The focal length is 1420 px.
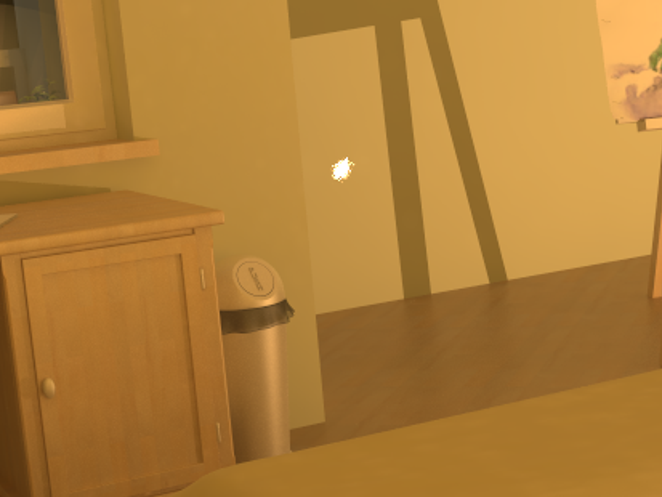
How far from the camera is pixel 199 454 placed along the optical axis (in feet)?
10.1

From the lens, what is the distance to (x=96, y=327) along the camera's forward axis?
295 cm

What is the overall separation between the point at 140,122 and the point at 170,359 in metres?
0.85

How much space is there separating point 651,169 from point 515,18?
0.94 meters

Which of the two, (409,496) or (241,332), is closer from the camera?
(409,496)

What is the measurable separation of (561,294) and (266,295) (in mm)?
2184

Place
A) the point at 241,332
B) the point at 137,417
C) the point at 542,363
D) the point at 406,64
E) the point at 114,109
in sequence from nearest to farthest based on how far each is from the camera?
the point at 137,417
the point at 241,332
the point at 114,109
the point at 542,363
the point at 406,64

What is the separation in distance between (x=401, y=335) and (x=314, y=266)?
62cm

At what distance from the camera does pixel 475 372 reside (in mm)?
4367

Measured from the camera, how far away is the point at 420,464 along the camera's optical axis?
7.01ft

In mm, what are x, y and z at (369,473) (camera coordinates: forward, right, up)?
(2112, 58, -336)

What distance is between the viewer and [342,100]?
5439mm

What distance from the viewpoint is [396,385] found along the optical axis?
430 cm

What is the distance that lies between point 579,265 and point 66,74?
2916mm

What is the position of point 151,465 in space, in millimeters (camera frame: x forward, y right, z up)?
(3035, -382, -464)

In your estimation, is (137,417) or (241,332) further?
(241,332)

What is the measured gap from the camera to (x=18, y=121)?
3.65 m

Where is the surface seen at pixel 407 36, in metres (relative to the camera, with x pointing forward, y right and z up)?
(5.53, 0.30, 0.82)

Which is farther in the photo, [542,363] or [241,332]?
[542,363]

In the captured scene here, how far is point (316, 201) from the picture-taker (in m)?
5.43

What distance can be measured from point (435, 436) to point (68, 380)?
0.97 metres

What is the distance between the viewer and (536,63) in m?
5.79

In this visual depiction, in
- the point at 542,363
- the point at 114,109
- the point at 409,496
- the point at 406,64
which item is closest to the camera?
the point at 409,496
